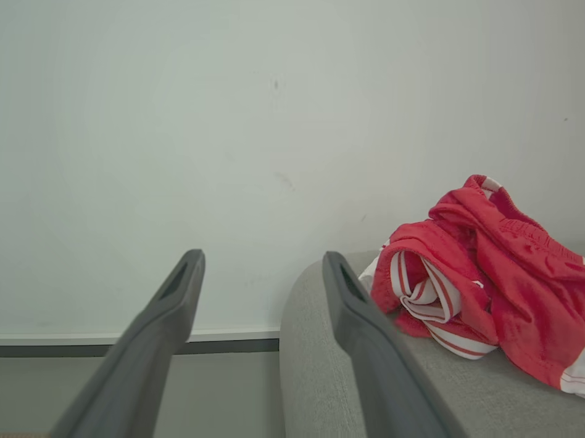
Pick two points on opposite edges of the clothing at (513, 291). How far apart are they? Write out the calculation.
Actual size ≈ 13.0 cm
Edge pixels: (463, 357), (554, 240)
Size in pixels = √((554 - 463)² + (357 - 240)²) = 148 px
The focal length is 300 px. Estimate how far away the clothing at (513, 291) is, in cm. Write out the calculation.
Distance from the camera = focal length × actual size / size in pixels = 300 × 13.0 / 148 = 26.4 cm
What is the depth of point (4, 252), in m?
0.616
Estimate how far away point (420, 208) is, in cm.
60.3
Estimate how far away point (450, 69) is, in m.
0.496
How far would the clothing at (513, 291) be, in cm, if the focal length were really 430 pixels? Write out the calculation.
Distance from the camera = focal length × actual size / size in pixels = 430 × 13.0 / 148 = 37.8 cm
